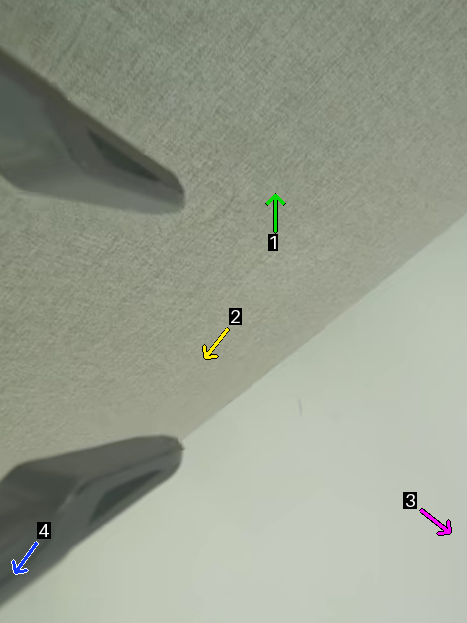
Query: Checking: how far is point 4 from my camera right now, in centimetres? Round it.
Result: 7 centimetres
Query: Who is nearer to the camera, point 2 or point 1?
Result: point 1
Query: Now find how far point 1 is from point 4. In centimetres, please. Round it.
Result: 21 centimetres
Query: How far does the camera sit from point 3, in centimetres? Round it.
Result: 60 centimetres
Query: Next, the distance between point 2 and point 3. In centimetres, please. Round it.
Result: 38 centimetres
